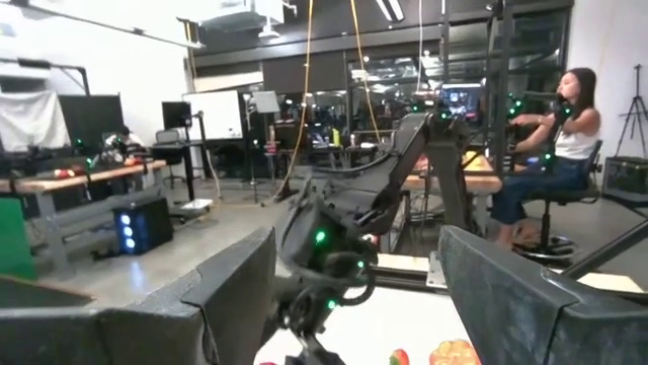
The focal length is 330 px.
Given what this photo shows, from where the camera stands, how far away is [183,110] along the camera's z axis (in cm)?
369.5

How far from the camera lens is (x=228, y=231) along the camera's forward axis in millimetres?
3600

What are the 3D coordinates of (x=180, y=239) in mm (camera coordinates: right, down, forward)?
(-1536, 566, 3421)

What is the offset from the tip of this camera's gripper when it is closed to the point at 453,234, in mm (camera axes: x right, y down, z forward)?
(27, -5, -13)

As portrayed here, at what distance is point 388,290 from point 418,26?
456.1 cm

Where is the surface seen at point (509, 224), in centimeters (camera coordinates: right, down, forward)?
(135.3, 28.8, 241.5)

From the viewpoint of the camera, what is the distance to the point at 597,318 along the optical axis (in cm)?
5.3

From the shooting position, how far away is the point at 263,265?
3.44 inches

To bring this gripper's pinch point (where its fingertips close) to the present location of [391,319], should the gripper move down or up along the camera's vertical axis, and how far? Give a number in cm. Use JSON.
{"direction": "down", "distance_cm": 25.2}

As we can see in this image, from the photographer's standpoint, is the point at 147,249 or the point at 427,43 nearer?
the point at 147,249

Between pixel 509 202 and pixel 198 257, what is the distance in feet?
8.683

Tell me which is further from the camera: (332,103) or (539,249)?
(332,103)

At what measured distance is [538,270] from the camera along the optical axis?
0.239 feet

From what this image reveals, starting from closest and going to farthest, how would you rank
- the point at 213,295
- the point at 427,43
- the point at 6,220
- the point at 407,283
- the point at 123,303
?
the point at 213,295
the point at 407,283
the point at 123,303
the point at 6,220
the point at 427,43

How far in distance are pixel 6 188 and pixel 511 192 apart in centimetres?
394.8

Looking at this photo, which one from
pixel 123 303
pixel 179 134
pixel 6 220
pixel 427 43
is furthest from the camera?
pixel 427 43

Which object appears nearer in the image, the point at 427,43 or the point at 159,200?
the point at 159,200

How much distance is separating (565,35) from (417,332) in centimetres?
523.7

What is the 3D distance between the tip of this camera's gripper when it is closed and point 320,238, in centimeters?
24.3

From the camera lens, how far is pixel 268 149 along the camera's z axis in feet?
15.039

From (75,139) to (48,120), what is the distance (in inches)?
11.78

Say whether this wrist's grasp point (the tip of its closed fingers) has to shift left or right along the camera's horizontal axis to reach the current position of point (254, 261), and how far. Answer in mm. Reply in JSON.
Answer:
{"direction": "left", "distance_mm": 28}

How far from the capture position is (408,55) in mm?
4577

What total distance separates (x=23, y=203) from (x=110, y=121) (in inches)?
58.98

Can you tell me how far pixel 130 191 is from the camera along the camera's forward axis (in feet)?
11.113

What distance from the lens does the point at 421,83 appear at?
4.571 m

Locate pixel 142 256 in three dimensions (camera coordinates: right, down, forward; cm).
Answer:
(-173.9, 66.0, 305.8)
